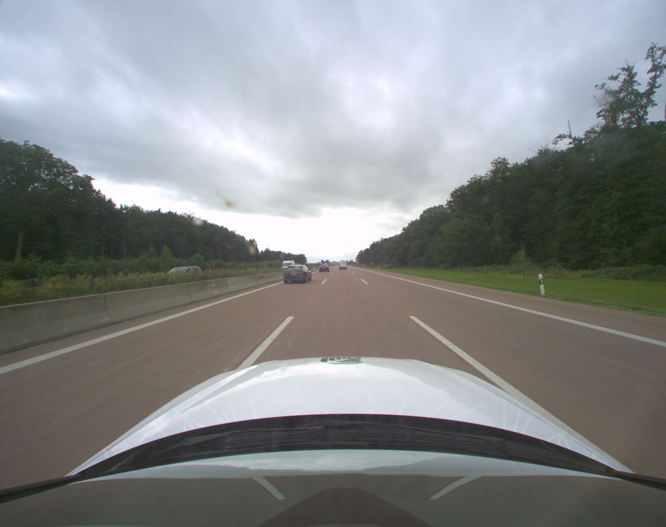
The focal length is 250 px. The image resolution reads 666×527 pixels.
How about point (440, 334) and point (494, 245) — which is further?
point (494, 245)

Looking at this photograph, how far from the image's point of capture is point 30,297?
256 inches

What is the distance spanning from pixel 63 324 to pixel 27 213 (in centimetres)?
6765

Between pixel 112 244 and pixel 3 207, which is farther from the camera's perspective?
pixel 112 244

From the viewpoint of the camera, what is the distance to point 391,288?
1514cm

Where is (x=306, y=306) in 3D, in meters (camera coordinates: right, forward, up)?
(-1.15, 9.17, -1.60)

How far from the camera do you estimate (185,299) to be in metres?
9.80

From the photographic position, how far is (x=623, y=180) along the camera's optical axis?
30671 mm

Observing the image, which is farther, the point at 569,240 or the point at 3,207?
the point at 3,207

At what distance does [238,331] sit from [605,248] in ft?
161

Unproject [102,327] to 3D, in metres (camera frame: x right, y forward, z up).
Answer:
(-5.92, 6.26, -1.61)

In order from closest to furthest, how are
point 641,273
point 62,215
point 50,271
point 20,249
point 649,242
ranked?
point 641,273 → point 649,242 → point 50,271 → point 20,249 → point 62,215

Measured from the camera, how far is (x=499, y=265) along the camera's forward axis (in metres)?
54.3

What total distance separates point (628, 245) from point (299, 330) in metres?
44.5

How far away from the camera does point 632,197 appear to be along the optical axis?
3336 cm

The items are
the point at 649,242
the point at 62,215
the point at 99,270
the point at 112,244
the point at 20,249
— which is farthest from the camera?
the point at 112,244

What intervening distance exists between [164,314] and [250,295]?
4.71 m

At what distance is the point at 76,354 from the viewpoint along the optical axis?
4456 mm

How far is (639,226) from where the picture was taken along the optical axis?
30.3 m

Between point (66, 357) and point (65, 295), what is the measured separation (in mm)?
2660

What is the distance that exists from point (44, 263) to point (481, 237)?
3138 inches

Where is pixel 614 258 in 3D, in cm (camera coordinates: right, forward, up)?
(3455, 3109, 39)

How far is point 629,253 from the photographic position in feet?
96.7
